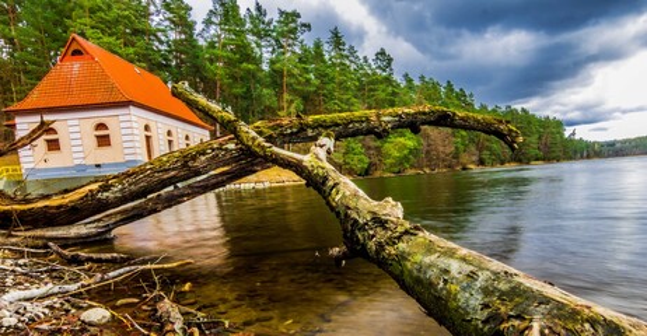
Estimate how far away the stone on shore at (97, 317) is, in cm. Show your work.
Endpoints: (79, 316), (112, 316)
Real span ≈ 31.3 cm
Apparent span = 112 - 79 = 33 px
Focal length ≈ 350 px
Depth = focal length × real span / apparent span = 350 × 31.3 / 33 = 332.0 cm
